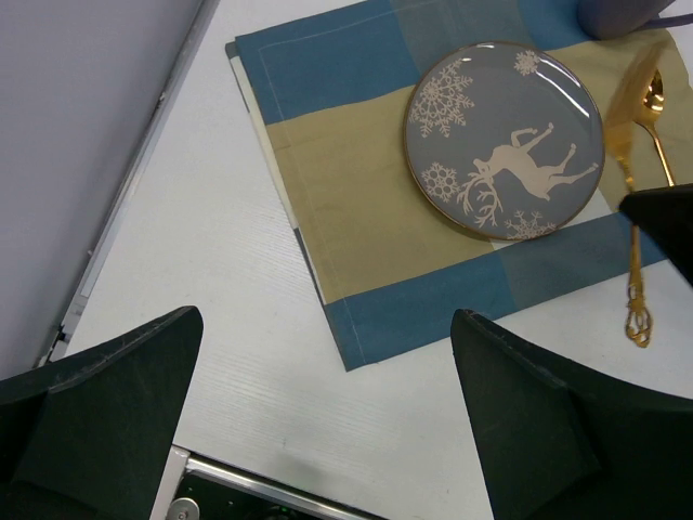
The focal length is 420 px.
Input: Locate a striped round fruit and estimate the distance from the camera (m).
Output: Striped round fruit not found.
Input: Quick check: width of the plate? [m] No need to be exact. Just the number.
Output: 0.21
